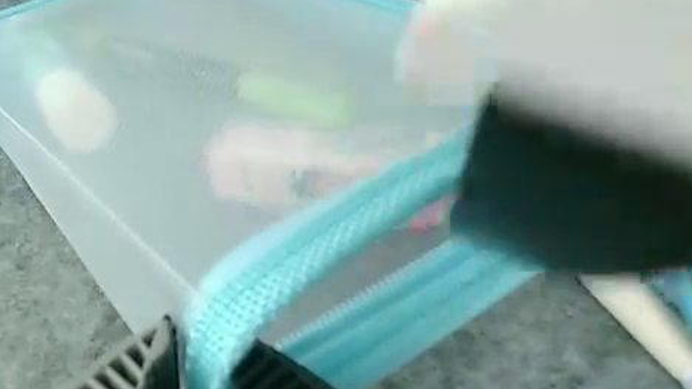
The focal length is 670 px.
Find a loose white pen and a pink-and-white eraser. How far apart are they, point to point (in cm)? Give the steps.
Loose white pen: pixel (637, 312), depth ≈ 18.1 cm
Pink-and-white eraser: pixel (273, 164), depth ≈ 20.5 cm
Difference across the image ≈ 10.6 cm
Depth difference = 20.5 - 18.1 = 2.4 cm
Straight-line distance = √(difference across the image² + depth difference²) = √(10.6² + 2.4²) = 10.9 cm
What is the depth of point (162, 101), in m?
0.228
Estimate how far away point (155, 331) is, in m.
0.122
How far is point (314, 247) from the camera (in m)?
0.116
